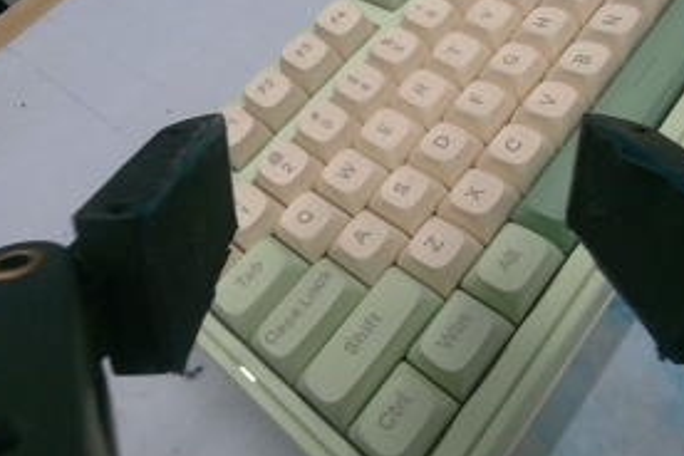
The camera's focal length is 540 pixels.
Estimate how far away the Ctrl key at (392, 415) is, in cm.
12.4
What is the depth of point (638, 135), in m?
0.096
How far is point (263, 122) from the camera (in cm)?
18.7
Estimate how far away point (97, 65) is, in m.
0.299
